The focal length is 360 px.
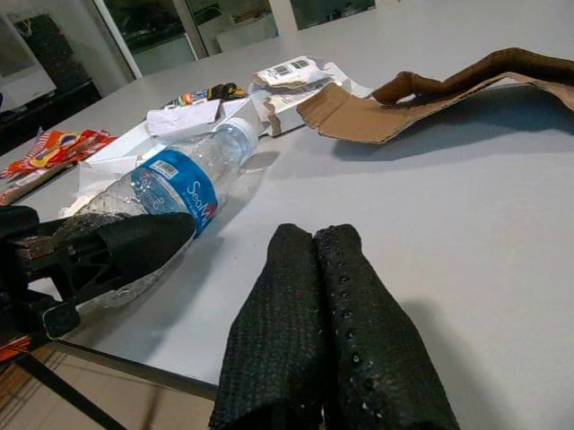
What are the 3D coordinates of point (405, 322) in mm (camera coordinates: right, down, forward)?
(21, 19, 63)

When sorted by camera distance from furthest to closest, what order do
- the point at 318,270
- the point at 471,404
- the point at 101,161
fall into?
the point at 101,161
the point at 471,404
the point at 318,270

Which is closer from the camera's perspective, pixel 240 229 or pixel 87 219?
pixel 87 219

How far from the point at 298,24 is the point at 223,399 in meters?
1.198

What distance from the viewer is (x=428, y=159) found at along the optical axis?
21.4 cm

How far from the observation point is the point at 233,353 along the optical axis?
6.0 cm

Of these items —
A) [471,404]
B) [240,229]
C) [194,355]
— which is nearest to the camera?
[471,404]

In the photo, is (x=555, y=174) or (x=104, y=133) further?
(x=104, y=133)

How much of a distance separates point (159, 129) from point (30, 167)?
0.244m

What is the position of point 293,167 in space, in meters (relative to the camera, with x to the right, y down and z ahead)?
(0.007, -0.033, 0.266)

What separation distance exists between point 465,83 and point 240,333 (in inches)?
9.04

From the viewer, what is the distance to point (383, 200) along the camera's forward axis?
0.198 meters

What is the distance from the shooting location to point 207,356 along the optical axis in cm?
15.4

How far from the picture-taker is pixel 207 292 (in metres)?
0.187

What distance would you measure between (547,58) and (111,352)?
27.9 centimetres

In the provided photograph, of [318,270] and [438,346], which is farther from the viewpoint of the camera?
[438,346]

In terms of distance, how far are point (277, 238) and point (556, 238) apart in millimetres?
122

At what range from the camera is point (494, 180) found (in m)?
0.180

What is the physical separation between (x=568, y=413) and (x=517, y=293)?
1.60 inches

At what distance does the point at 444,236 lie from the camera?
0.532 ft

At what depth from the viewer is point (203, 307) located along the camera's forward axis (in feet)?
0.588

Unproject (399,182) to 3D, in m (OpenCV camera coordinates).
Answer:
(0.065, -0.017, 0.206)

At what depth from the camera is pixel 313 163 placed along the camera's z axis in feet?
0.851
